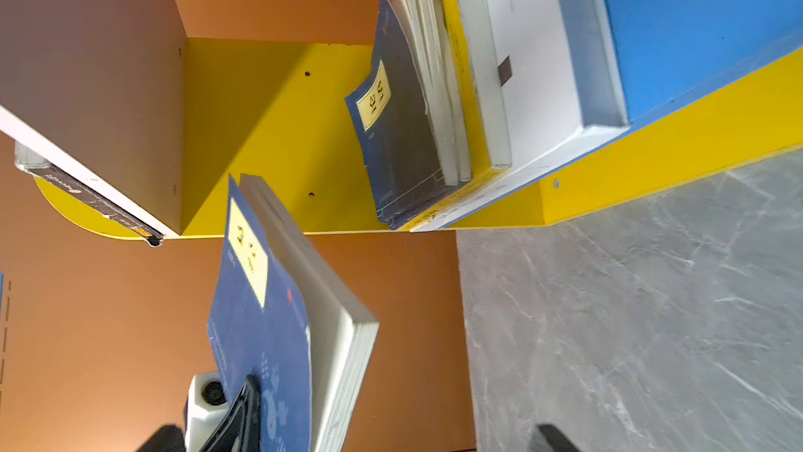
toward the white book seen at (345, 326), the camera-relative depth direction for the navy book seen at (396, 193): closer
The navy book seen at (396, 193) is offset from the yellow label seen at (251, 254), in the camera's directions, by 9.9 centimetres right, 3.7 centimetres up and 12.0 centimetres forward.
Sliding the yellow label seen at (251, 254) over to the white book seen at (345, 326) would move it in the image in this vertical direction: down.
